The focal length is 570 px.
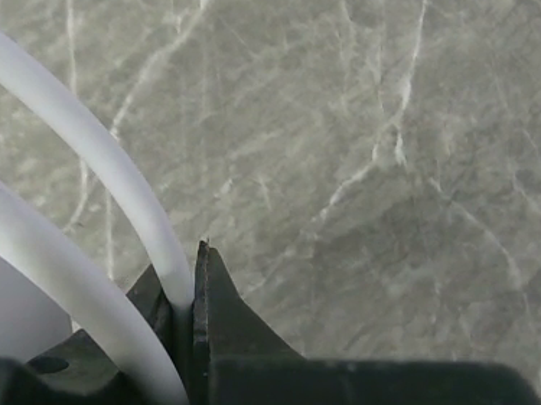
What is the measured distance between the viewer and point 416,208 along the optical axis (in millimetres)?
382

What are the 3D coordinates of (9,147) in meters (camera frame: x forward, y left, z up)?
(0.457, 0.220, 0.046)

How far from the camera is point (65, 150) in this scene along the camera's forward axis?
0.446 m

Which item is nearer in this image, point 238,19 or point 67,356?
point 67,356

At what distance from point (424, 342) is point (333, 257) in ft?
0.250

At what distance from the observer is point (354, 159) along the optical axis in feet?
1.303

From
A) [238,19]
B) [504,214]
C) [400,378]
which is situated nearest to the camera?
[400,378]

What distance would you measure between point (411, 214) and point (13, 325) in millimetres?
322

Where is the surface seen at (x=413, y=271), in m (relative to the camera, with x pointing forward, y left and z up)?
(0.374, -0.090, -0.044)

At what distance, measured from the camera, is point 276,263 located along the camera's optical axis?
1.289ft

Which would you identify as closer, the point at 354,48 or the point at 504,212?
the point at 504,212

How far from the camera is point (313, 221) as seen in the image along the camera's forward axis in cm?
39.4

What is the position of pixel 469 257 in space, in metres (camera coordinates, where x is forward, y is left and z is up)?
(0.370, -0.123, -0.034)

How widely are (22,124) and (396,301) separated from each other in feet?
1.077

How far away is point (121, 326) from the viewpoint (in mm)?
74

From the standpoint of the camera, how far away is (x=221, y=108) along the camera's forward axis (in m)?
0.425

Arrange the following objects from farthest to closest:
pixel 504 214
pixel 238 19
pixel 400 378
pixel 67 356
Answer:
pixel 238 19 → pixel 504 214 → pixel 67 356 → pixel 400 378

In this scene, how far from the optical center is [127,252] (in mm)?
416

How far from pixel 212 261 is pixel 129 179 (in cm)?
4.7

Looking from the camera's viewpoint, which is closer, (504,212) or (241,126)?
(504,212)

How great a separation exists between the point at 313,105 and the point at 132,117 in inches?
5.61

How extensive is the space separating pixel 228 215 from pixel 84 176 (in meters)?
0.124

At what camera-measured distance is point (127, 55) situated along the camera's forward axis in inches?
17.78
